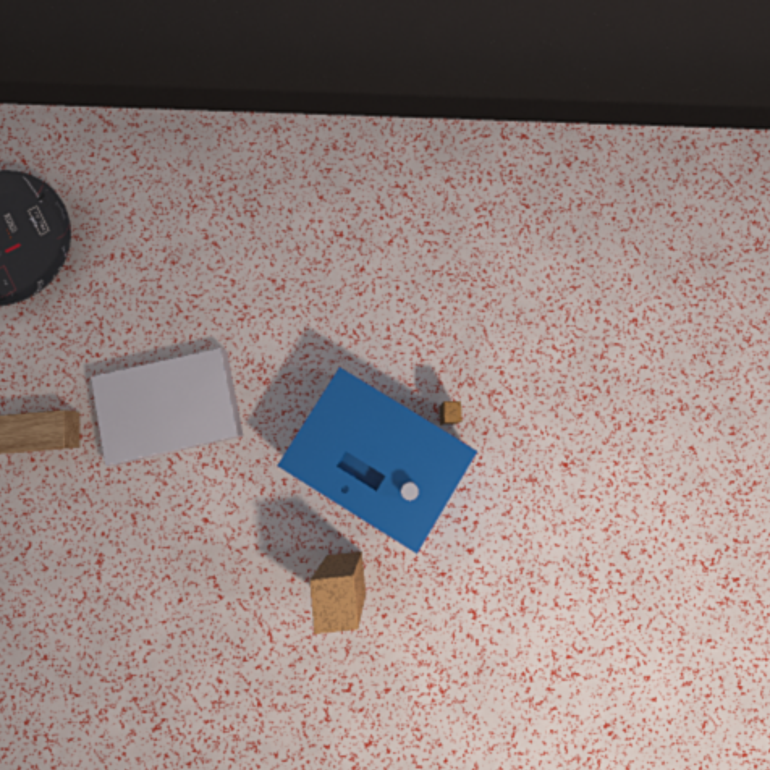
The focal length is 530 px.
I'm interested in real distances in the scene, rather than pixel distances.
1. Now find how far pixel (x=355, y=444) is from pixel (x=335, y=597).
15.0 centimetres
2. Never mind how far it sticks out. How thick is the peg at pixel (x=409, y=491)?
1.7 centimetres
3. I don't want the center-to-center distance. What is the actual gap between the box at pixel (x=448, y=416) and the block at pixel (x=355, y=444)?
0.9 centimetres
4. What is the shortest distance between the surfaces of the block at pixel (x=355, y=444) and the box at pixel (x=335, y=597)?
4.1 centimetres
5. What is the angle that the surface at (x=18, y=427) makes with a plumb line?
90 deg
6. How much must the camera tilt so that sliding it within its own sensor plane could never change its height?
7 deg
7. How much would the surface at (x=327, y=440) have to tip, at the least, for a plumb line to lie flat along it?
90 deg
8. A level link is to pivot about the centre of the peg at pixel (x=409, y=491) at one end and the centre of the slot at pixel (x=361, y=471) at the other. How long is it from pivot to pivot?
5.4 centimetres
